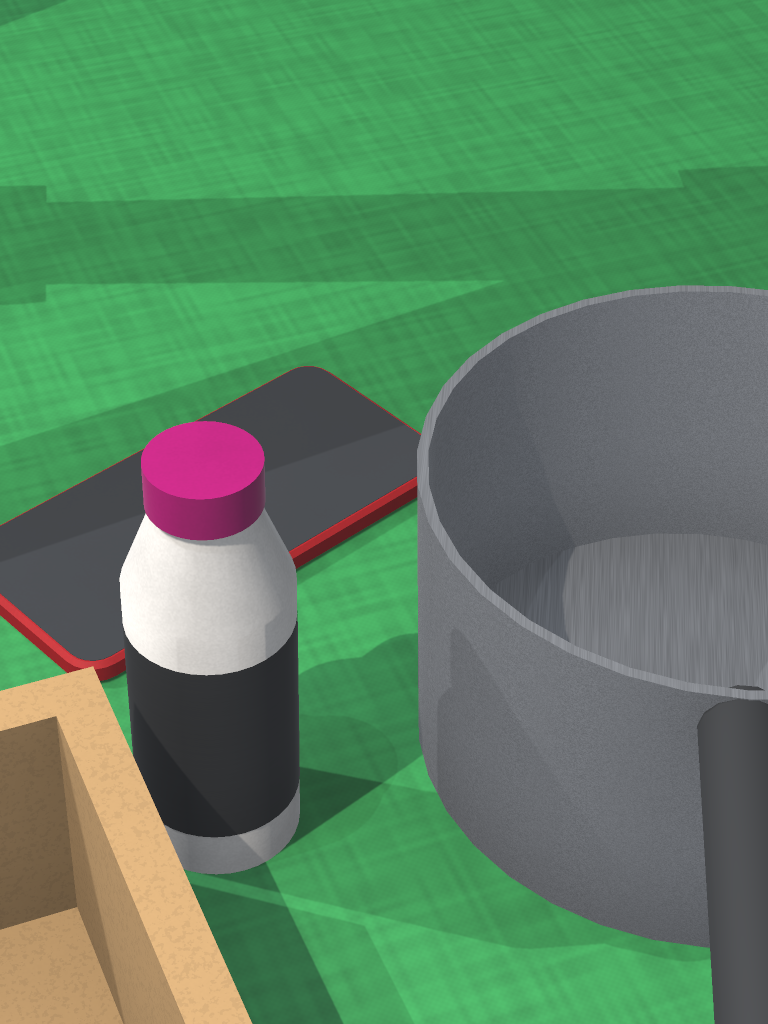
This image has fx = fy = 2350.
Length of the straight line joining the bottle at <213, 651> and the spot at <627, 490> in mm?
190
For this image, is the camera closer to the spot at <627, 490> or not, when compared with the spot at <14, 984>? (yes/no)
No.
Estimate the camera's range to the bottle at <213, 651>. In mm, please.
582
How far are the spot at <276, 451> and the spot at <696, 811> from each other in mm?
229
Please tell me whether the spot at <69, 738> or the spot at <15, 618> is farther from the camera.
spot at <15, 618>
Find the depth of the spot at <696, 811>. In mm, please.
585
